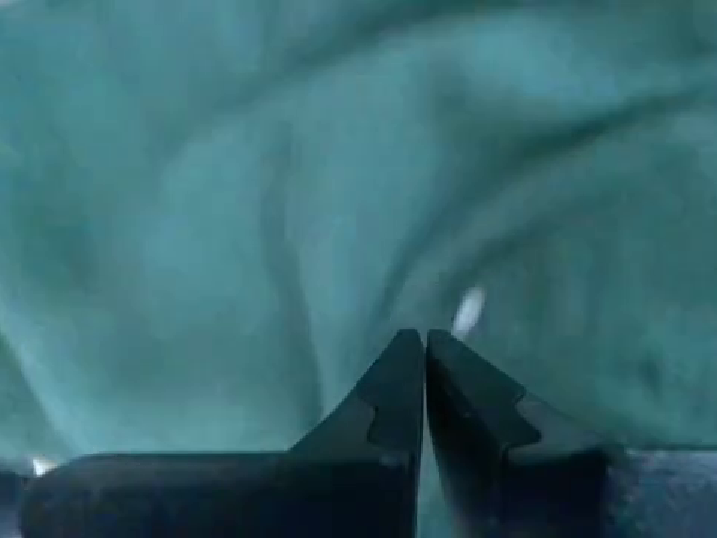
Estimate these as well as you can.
Q: Check: the point at <188, 357> nearer than 10 cm to camera? Yes or no?
A: no
Q: What's the camera's distance to the point at <402, 254>, in cm? A rough figure will do.
A: 18 cm
Q: Depth reading at the point at <112, 138>, in cm? A rough figure will do.
A: 21 cm
Q: Depth of the point at <233, 114> from the viewer, in cm? A rough figure will do.
A: 19 cm
